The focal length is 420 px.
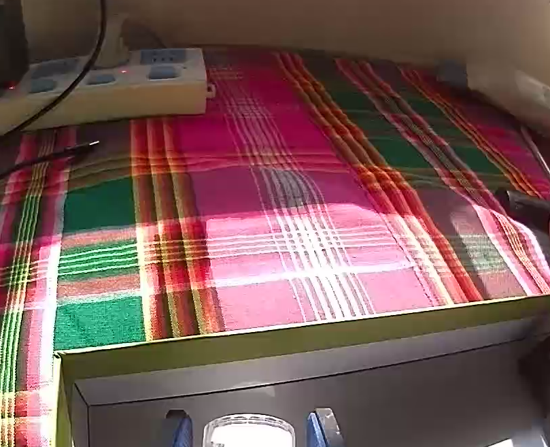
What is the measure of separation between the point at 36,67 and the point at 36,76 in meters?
0.020

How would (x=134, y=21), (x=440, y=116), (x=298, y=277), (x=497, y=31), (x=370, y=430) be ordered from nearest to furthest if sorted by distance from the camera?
(x=370, y=430) < (x=298, y=277) < (x=134, y=21) < (x=440, y=116) < (x=497, y=31)

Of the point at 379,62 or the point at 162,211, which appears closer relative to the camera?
the point at 162,211

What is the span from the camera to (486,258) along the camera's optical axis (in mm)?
217

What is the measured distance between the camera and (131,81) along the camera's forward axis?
25.8cm

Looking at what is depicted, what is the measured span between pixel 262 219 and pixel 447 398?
0.387 ft

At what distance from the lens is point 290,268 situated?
18.4cm

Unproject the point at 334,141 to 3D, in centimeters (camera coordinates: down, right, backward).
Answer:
(-5.6, 4.0, -27.8)

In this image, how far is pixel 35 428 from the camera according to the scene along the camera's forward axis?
0.113 m

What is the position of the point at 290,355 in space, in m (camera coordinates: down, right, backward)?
(0.041, 0.005, -0.128)

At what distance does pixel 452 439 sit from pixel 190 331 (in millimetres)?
109

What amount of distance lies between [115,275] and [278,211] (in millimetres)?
86

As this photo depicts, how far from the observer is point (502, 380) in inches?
6.06

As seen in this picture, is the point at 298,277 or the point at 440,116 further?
the point at 440,116

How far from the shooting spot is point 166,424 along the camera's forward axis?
3.93 inches

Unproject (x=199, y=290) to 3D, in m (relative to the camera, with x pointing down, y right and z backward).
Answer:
(0.027, -0.031, -0.167)

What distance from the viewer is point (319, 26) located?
404mm

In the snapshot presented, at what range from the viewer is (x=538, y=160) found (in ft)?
1.123

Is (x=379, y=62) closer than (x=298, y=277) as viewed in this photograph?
No

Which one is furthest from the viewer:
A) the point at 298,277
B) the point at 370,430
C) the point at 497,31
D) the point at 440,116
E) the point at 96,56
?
the point at 497,31

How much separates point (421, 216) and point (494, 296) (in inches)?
2.45

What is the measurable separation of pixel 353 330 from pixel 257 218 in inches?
3.62

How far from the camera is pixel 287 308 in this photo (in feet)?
0.549
